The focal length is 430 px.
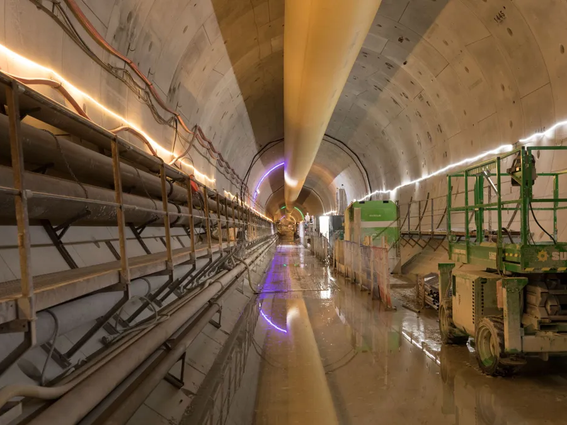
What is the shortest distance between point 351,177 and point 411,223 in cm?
844

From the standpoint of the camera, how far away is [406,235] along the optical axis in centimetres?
1566

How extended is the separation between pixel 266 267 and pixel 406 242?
559cm

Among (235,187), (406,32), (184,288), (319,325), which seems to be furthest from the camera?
(235,187)

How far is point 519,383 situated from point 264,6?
7.56 meters

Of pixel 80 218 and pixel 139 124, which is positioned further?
pixel 139 124

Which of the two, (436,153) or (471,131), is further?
(436,153)

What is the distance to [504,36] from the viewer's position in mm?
7699

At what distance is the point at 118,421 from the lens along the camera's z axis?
7.74 ft

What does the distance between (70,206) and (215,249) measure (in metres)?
3.20

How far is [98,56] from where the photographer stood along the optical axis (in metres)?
4.73

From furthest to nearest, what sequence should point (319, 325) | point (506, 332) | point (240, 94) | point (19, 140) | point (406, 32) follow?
point (240, 94) > point (406, 32) > point (319, 325) > point (506, 332) > point (19, 140)

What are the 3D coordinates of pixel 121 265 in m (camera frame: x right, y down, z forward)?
(-1.03, 0.34, 2.82)

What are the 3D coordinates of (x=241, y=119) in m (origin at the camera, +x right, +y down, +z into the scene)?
(-1.27, -2.85, 13.33)

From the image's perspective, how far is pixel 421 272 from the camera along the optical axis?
43.4 feet

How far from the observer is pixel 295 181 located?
21.8m

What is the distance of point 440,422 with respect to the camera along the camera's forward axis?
12.4ft

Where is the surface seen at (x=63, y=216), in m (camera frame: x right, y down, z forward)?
(-1.59, 0.03, 3.20)

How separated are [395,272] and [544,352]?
10.3m

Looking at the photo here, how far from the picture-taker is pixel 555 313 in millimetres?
4611

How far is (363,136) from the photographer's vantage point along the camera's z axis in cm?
1768

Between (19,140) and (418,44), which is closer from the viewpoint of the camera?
(19,140)

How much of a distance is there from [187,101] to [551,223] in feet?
23.1
